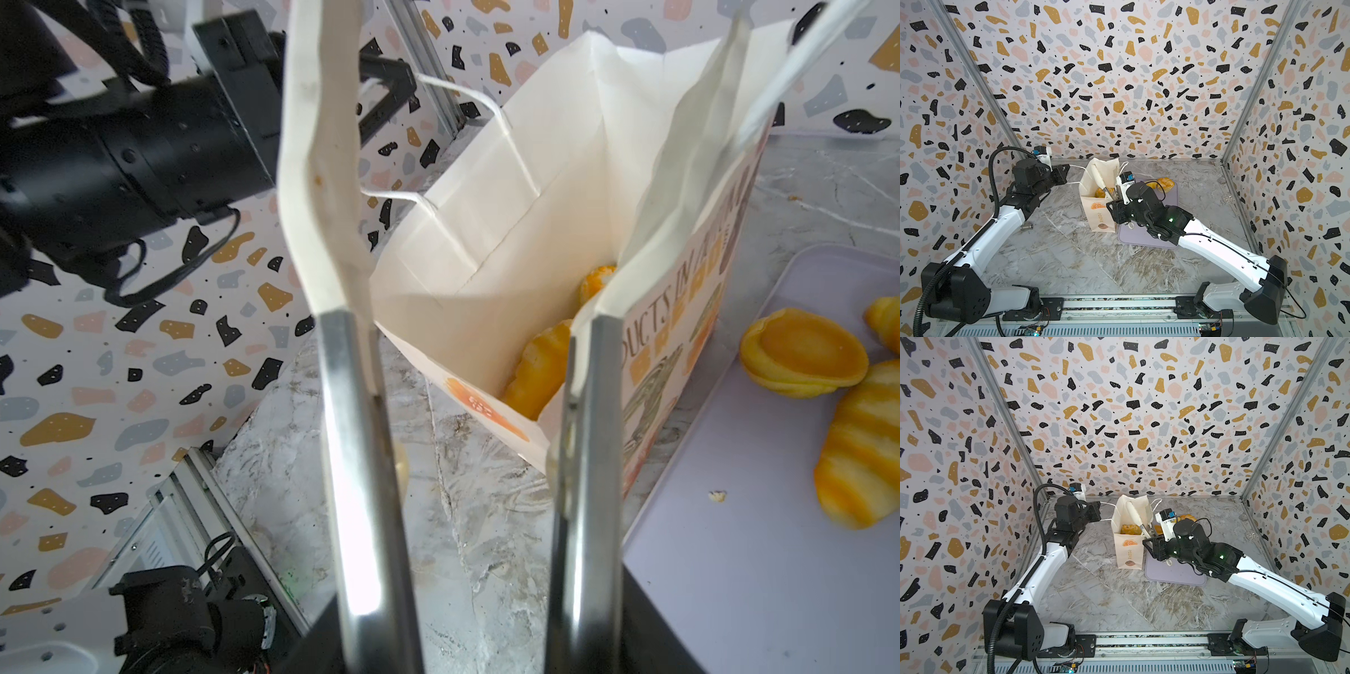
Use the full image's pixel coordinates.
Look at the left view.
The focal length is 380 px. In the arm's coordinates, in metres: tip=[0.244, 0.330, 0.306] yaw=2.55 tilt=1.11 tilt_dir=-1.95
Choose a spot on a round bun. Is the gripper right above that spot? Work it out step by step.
Round bun: at (804, 349)
Spot straight below the gripper: (484, 549)
Gap right in the picture ≈ 0.177 m
Gap up in the picture ≈ 0.145 m
Picture right, in the arm's axes = (cos(yaw), sin(yaw)) = (cos(2.55), sin(2.55)) = (-0.830, 0.558)
Picture up, in the arm's axes = (-sin(yaw), cos(yaw)) = (-0.558, -0.830)
Move = gap right × picture right + gap up × picture up = 0.177 × (-0.830, 0.558) + 0.145 × (-0.558, -0.830) = (-0.228, -0.022) m
Goal = tip + move = (0.244, 0.330) + (-0.228, -0.022) = (0.016, 0.308) m
Distance to move = √((-0.228)² + (-0.022)²) = 0.229 m
Lined up (within 0.02 m)? 0.229 ≥ 0.02, so no
